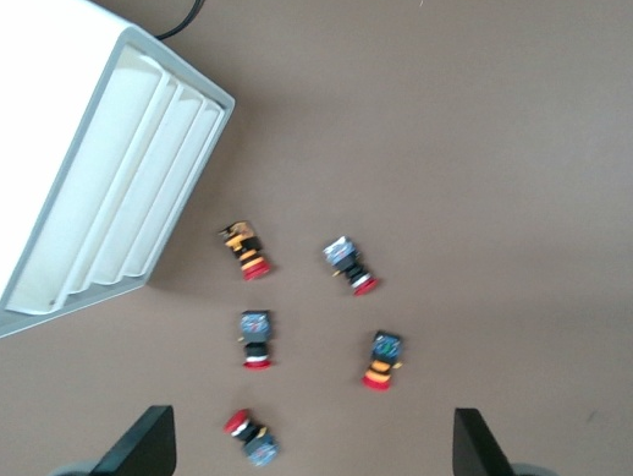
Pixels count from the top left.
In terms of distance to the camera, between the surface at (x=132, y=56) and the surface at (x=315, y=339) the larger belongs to the surface at (x=315, y=339).
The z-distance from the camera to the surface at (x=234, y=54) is 64.4 cm.
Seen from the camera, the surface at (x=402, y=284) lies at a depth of 64.1 cm.
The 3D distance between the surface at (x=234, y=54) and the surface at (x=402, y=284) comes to 38.2 cm.
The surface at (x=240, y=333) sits 67.3 cm from the camera.
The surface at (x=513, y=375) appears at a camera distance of 63.3 cm.
